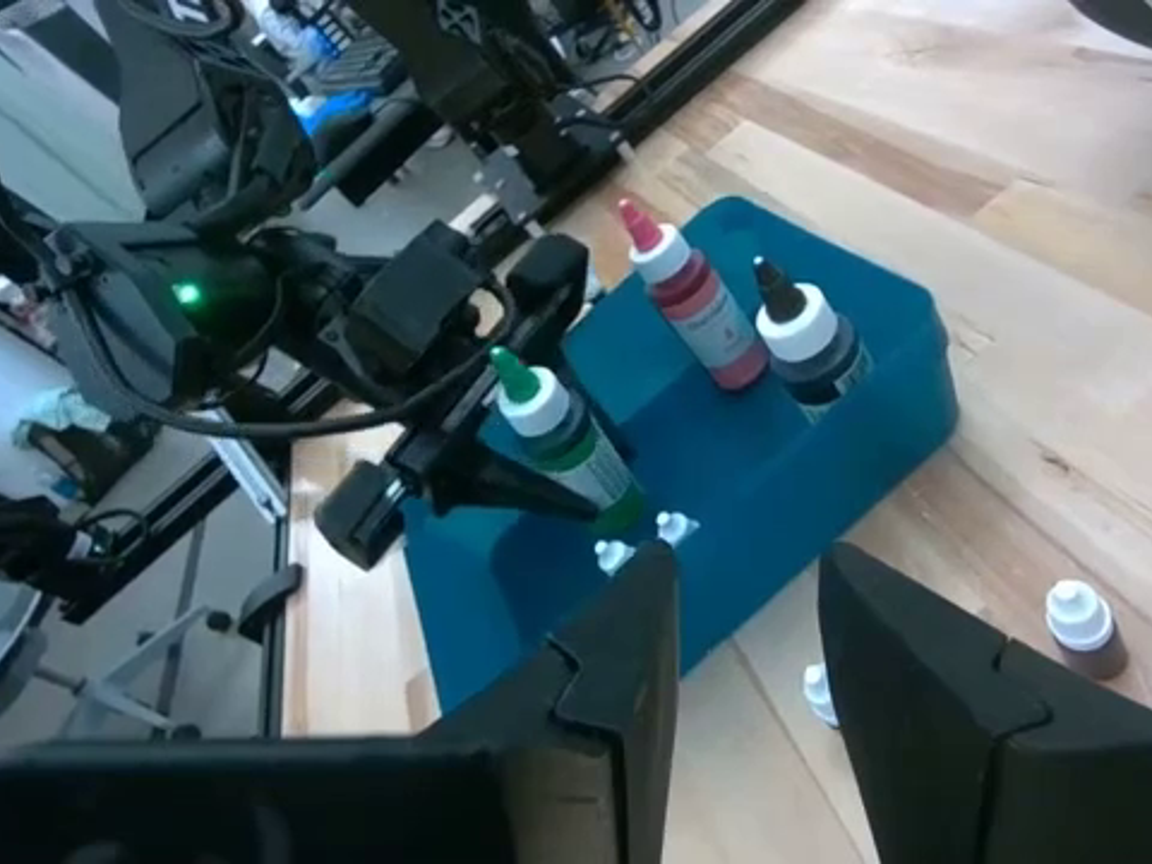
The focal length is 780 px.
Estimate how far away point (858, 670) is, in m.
0.088
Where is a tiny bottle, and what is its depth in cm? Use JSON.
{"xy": [1081, 615], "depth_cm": 23.0}
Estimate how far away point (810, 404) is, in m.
0.329
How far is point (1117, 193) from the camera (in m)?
0.370
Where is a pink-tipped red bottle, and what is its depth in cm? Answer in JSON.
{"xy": [690, 296], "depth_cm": 38.5}
